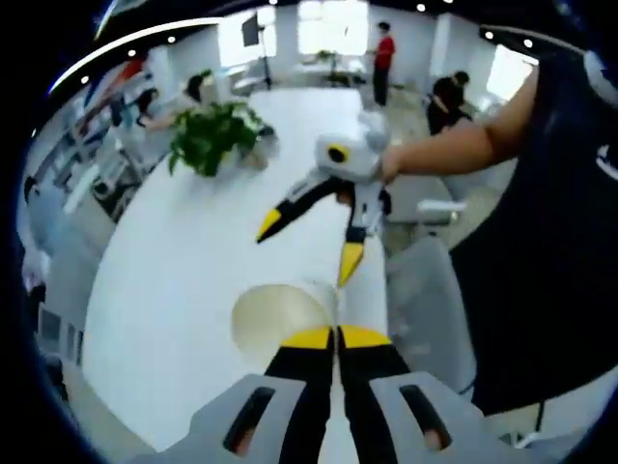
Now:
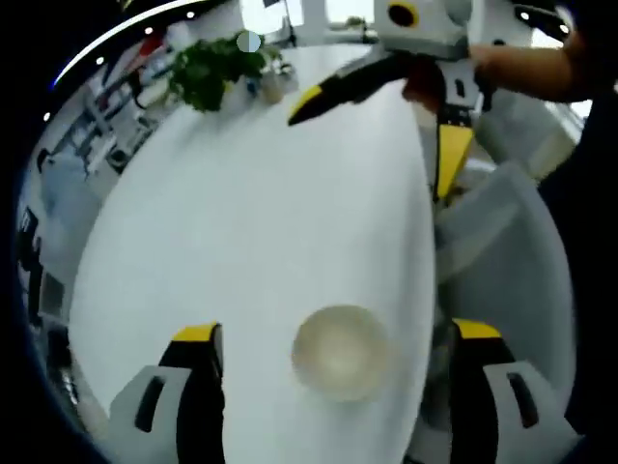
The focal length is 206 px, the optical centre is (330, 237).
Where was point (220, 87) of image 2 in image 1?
[218, 157]
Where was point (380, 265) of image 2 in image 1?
[351, 303]
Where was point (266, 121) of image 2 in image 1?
[259, 190]
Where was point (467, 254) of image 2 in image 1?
[404, 292]
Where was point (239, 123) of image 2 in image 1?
[236, 188]
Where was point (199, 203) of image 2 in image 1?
[220, 264]
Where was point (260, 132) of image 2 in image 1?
[256, 202]
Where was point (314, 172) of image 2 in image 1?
[304, 242]
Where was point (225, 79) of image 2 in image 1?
[223, 151]
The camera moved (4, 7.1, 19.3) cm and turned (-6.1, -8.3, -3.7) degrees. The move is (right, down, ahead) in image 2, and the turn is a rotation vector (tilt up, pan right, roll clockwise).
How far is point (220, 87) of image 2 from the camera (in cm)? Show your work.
In image 1: (218, 157)
Lens distortion: too large to triangulate
Depth ≈ 41.1 cm
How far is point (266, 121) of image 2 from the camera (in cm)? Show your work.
In image 1: (259, 190)
Lens distortion: too large to triangulate
Depth ≈ 47.8 cm
